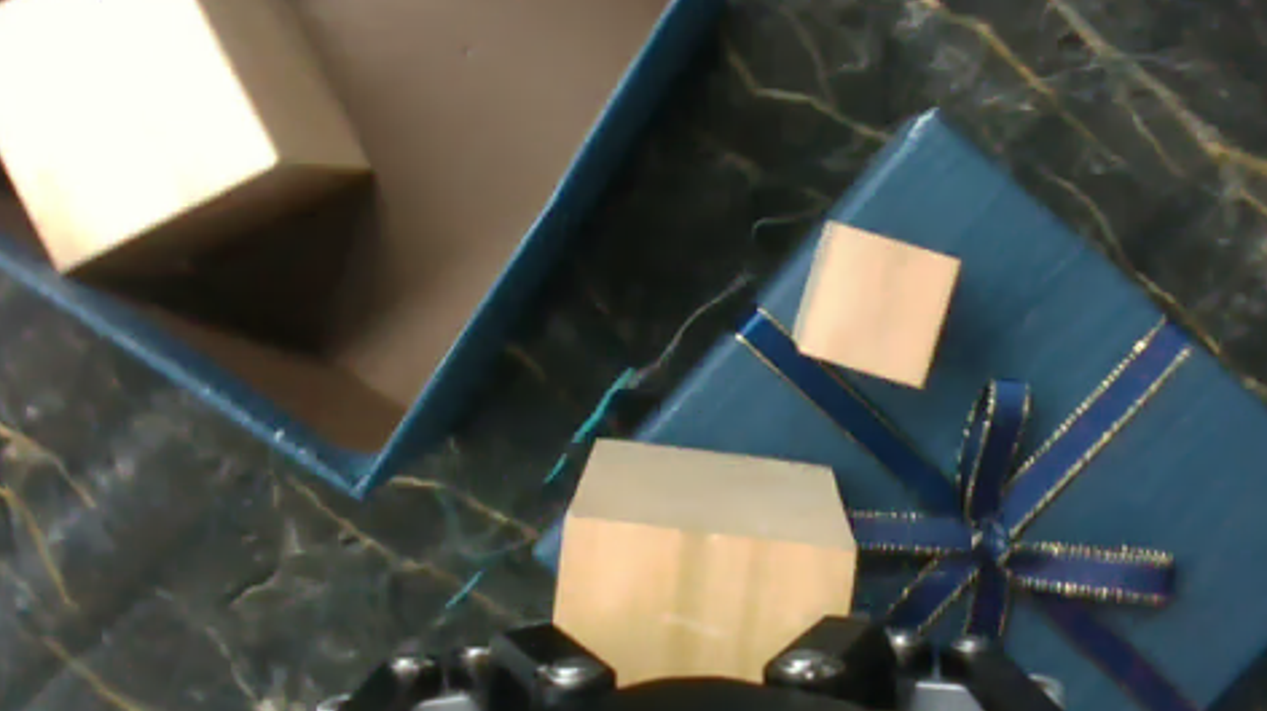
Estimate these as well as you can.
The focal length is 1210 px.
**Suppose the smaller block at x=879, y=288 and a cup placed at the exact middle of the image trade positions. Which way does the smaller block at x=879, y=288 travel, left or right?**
left

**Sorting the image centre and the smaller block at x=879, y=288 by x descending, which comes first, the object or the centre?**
the object

